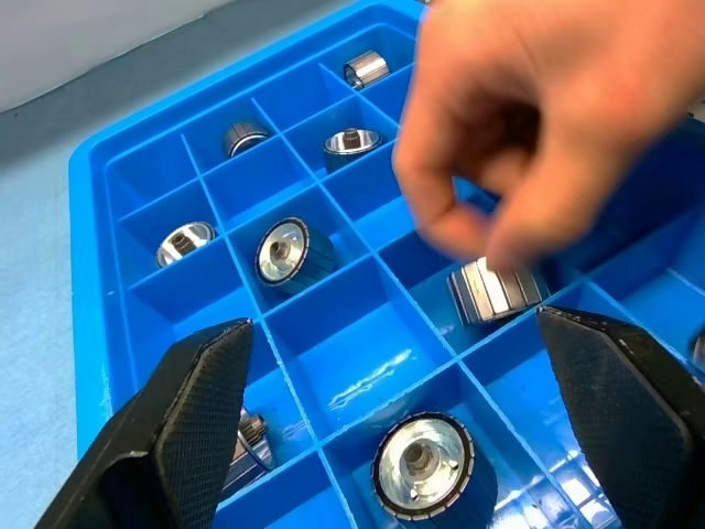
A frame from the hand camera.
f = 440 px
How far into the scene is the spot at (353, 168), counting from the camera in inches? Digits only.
8.6
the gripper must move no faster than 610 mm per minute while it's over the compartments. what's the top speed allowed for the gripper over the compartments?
it can go at most 610 mm per minute.
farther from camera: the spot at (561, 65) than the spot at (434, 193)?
no
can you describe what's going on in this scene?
a person's hand is reaching into a blue tray split into compartments, close to a shiny ridged metal part. several other round metal parts sit in separate compartments. two black gripper fingers point in from the bottom of the view.
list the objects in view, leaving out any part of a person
blue divided tray, shiny metal cylindrical parts, black gripper fingers
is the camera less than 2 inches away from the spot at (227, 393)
no
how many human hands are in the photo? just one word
one
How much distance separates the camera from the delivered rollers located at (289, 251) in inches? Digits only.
8.1
